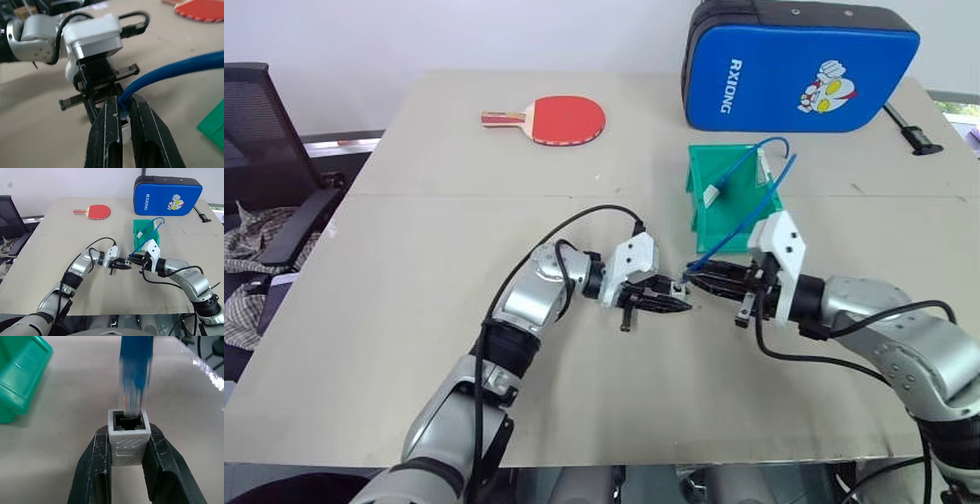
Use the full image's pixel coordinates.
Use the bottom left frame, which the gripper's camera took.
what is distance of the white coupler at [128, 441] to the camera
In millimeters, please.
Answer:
About 72 mm.
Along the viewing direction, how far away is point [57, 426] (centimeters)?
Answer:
13 cm from the camera.
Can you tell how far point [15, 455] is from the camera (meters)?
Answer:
Estimated at 0.11 m.
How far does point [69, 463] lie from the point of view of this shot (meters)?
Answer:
About 0.11 m.
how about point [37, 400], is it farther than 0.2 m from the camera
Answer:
No
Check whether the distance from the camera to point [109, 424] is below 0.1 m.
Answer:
Yes
